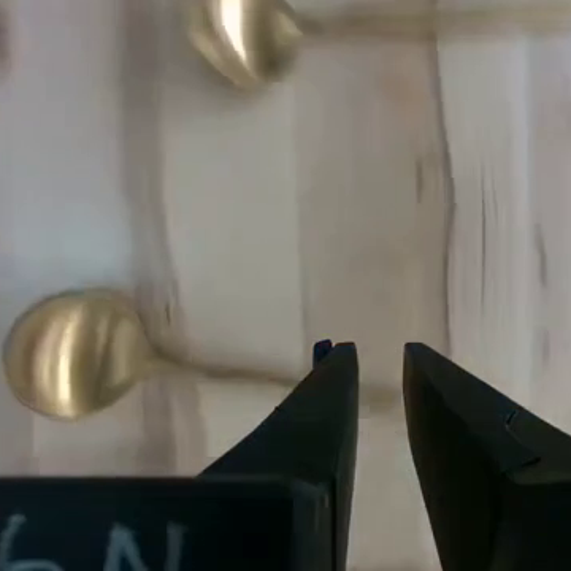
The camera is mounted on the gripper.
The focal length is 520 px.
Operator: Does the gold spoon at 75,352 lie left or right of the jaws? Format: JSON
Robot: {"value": "left"}
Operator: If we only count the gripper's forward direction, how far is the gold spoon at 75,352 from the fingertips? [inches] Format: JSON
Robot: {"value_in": 2.0}
